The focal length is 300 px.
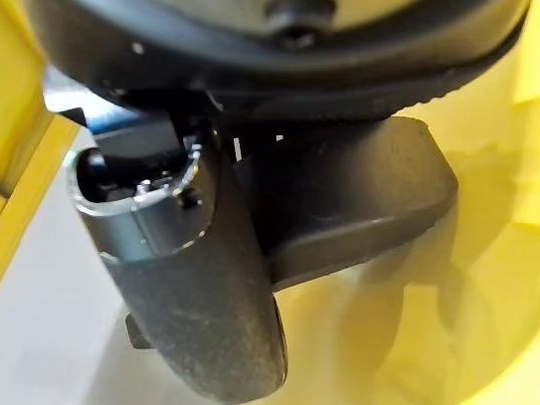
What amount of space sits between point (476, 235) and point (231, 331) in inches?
2.90

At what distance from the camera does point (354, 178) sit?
8.4 cm

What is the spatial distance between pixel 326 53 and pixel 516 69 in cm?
8.6

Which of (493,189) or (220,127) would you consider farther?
(493,189)

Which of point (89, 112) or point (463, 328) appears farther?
point (463, 328)

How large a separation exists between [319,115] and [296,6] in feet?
0.074

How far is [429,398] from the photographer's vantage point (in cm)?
7.9

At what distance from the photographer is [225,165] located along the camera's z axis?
0.061m

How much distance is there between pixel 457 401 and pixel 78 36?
0.361 ft

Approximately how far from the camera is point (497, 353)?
0.068m

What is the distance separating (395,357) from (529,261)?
4.8 centimetres

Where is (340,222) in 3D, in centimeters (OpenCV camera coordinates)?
(1.9, 0.5, 7.8)

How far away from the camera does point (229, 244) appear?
2.32 inches

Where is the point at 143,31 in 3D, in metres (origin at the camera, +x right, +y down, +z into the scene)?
(-0.018, -0.025, 0.045)

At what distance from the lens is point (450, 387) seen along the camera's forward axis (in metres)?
0.075

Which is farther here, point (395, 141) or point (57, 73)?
point (395, 141)

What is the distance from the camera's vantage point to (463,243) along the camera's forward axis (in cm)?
8.8

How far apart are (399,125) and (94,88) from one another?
81 mm

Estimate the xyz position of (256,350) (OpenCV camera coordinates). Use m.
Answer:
(-0.003, 0.036, 0.072)

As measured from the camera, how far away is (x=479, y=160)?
94mm

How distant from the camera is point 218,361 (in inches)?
2.80
